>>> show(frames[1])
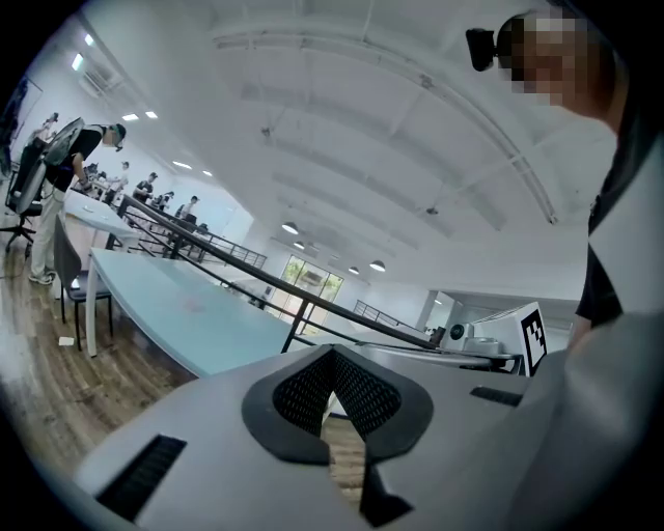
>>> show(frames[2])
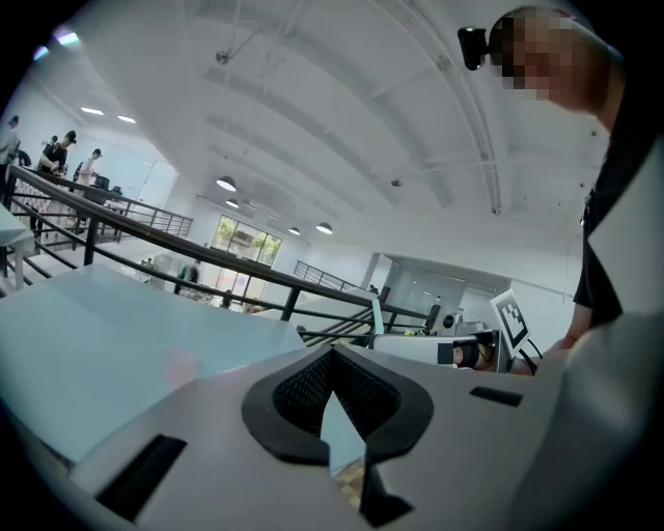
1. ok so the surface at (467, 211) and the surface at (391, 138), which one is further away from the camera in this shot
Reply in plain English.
The surface at (467, 211), by depth.
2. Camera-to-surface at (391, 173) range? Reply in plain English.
Its depth is about 3.10 m.
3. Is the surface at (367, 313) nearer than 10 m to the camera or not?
Yes.
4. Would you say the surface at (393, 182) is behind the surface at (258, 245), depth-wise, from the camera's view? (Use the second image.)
No.
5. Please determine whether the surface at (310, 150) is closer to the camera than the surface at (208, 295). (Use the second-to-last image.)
No.
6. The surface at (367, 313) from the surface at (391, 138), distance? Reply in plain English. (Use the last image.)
approx 3.86 m
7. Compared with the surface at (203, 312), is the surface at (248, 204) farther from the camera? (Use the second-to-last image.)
Yes.
